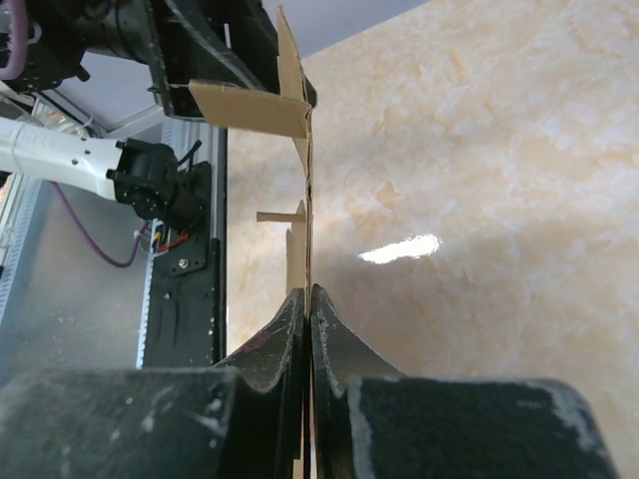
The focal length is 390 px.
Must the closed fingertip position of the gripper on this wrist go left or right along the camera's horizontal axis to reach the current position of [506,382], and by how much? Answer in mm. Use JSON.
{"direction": "right", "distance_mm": 20}

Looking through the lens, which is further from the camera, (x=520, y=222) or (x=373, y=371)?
(x=520, y=222)

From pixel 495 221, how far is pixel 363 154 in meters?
0.198

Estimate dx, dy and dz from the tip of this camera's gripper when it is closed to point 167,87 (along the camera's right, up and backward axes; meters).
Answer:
(-0.098, 0.124, -0.111)

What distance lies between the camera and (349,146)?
55.5 cm

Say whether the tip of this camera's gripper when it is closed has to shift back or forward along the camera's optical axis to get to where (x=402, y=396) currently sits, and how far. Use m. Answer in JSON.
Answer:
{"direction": "back", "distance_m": 0.116}

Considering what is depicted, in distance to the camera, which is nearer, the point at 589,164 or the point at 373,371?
the point at 373,371

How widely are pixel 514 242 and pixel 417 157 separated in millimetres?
164

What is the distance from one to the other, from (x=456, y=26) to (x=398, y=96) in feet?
0.454

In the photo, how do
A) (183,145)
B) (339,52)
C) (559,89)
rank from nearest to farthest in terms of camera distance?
(559,89) → (339,52) → (183,145)

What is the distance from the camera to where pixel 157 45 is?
247 mm

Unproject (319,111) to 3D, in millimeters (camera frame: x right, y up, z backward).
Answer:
(1, 205, -608)

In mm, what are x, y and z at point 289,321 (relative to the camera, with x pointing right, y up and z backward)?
(-8, -21, -106)

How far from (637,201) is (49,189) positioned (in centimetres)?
100.5

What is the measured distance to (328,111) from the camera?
0.600 meters

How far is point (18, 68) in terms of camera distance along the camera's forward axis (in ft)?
0.997

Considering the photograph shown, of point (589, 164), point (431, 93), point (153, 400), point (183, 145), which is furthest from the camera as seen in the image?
point (183, 145)

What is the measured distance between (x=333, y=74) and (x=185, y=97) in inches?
16.37

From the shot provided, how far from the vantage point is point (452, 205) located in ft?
1.499

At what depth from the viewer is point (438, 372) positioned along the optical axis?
39.1 centimetres

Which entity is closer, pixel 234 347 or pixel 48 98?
pixel 234 347

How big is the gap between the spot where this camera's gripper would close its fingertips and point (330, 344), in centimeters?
5.9

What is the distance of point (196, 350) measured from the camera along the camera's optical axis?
0.515m

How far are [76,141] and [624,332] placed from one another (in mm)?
620

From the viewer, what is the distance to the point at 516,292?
39.1 centimetres

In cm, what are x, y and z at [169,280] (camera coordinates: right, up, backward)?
(-22.3, -5.6, -57.9)

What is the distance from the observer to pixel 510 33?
522 mm
